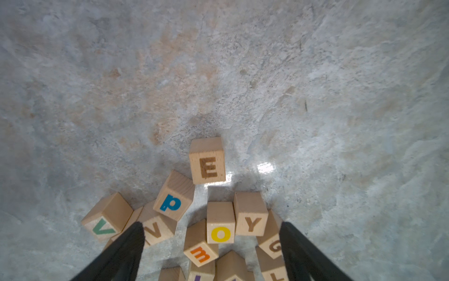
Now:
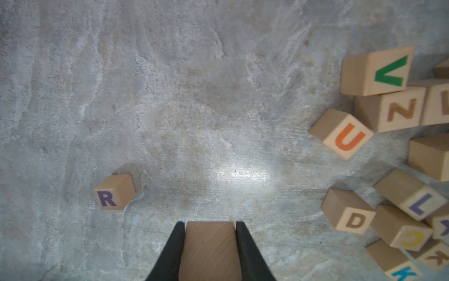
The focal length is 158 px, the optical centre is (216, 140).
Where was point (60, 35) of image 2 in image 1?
out of view
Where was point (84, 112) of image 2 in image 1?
out of view
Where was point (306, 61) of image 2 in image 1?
[77, 208]
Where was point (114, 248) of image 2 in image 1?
out of view
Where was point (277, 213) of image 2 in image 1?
out of view
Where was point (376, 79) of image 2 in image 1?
[97, 232]
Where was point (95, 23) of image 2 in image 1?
out of view
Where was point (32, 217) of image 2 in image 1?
out of view
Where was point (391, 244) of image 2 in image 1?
out of view
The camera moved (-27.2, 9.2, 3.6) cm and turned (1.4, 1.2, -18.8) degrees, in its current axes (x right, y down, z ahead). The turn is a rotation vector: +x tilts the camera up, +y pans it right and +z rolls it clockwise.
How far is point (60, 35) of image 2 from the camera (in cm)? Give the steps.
Same point in image 1: out of view, so can't triangulate
Estimated depth ≈ 16.0 cm
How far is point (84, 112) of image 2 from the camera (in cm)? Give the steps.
Same point in image 1: out of view, so can't triangulate
Estimated depth ≈ 18.4 cm
